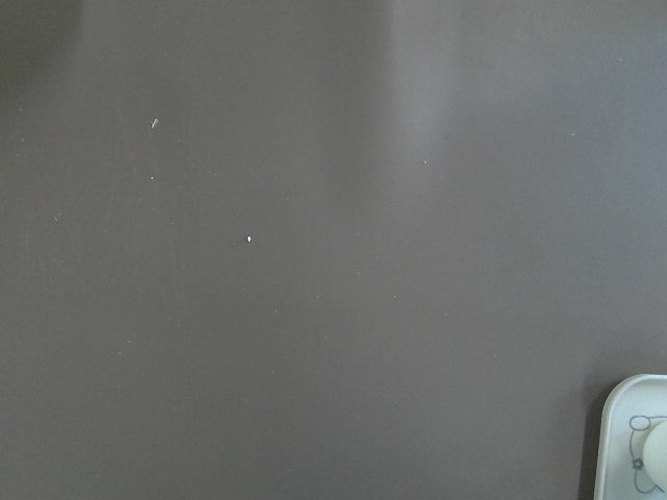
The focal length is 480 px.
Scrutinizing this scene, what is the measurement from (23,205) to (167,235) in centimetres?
9.5

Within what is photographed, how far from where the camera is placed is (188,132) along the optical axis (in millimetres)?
334

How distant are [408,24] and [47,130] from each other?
25.9cm

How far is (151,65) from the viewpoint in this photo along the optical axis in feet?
1.08

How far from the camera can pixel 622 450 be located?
1.256ft

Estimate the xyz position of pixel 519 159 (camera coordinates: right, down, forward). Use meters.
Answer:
(0.139, -0.070, 0.363)

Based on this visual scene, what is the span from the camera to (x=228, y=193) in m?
0.34

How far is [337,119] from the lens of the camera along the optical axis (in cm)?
34.5

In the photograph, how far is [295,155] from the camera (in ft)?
1.12

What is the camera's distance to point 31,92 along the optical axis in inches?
12.62

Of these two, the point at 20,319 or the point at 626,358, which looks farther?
the point at 626,358

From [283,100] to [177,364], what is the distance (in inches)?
7.86

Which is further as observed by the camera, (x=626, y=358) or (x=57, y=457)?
(x=626, y=358)

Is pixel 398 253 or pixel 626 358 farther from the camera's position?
pixel 626 358

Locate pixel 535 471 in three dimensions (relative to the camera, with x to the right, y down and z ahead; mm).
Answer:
(157, 170, 377)

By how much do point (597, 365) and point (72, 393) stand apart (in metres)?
0.39

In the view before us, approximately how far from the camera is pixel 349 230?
0.35 metres

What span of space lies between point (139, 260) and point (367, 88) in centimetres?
20.1

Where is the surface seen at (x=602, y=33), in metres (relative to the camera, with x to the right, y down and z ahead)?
(0.204, -0.166, 0.366)

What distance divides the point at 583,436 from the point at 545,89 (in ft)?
0.89

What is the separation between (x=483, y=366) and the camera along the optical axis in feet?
1.21
